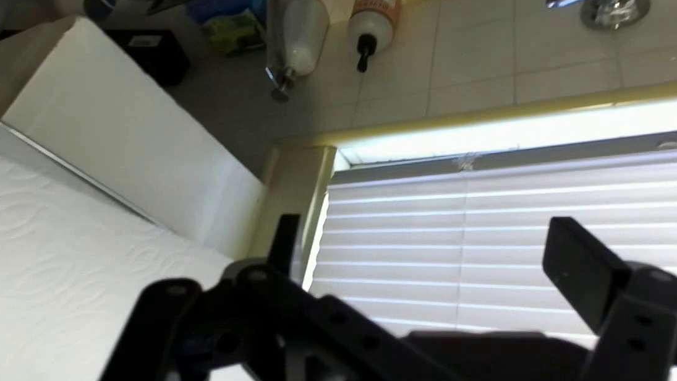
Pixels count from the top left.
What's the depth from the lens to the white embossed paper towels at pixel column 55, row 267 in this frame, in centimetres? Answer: 23.5 cm
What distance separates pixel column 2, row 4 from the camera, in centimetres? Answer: 70.3 cm
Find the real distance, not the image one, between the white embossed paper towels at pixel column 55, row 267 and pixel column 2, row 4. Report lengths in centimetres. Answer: 68.7 cm
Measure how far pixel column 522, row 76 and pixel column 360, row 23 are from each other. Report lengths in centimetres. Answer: 23.9 cm
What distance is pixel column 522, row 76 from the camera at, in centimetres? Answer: 55.3 cm
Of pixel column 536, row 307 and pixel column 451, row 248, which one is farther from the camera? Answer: pixel column 451, row 248
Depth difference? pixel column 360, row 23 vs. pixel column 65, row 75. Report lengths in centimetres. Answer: 25.6 cm
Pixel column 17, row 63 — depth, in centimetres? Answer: 38.5 cm
